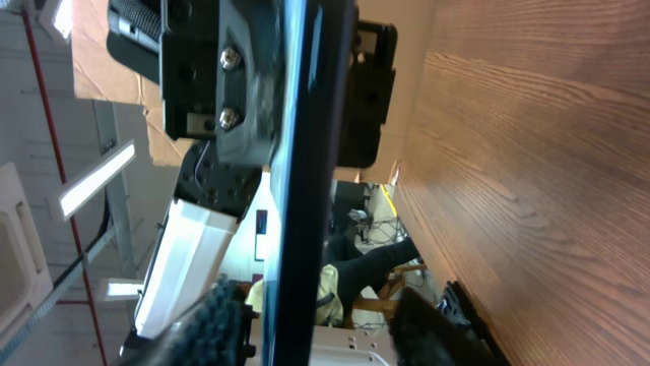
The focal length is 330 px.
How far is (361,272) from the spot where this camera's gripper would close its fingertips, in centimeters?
204.9

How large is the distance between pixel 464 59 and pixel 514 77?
16.3 centimetres

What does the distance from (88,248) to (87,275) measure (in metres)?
0.459

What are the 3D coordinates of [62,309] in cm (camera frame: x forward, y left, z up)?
(333.8, 265.6, -131.0)

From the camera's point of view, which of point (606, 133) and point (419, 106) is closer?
point (606, 133)

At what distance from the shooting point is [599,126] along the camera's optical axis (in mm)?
345

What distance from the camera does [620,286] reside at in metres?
0.311

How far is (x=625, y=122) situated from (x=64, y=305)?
444.7 cm

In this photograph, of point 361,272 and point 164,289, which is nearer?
point 164,289

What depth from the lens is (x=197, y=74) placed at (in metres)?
0.142

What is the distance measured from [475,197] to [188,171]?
0.471 meters

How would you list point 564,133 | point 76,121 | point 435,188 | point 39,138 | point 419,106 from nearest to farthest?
point 564,133, point 435,188, point 419,106, point 39,138, point 76,121

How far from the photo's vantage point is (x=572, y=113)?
1.245 feet

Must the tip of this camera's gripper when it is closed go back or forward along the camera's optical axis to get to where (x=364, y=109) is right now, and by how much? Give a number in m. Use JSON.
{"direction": "forward", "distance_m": 0.067}

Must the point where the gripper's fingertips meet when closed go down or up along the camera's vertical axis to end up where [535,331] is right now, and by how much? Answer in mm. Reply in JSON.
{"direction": "down", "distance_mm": 150}

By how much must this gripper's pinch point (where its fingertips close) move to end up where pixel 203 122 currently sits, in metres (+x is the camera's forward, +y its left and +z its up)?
(0.055, 0.054, 0.062)

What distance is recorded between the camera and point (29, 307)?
2.090m

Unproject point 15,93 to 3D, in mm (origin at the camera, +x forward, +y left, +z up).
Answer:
(2851, 2673, 772)

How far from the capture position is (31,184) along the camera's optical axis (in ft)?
10.066

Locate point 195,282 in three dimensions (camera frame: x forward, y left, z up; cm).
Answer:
(29.9, 11.5, -9.2)

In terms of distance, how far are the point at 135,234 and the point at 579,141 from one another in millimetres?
4842

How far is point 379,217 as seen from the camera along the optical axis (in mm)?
3509

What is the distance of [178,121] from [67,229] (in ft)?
13.531

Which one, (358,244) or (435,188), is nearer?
(435,188)

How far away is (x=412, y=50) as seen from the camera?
0.795m

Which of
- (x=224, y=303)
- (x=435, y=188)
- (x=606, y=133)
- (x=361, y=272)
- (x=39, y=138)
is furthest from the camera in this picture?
(x=39, y=138)

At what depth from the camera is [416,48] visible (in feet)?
2.603
